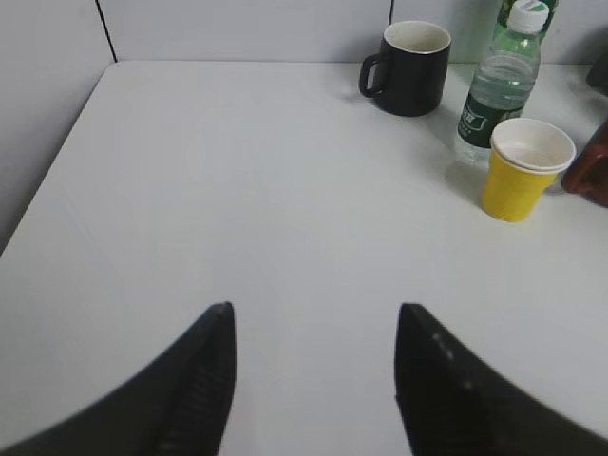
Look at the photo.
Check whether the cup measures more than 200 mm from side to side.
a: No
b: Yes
a
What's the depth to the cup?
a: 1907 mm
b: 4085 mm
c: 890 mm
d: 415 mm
d
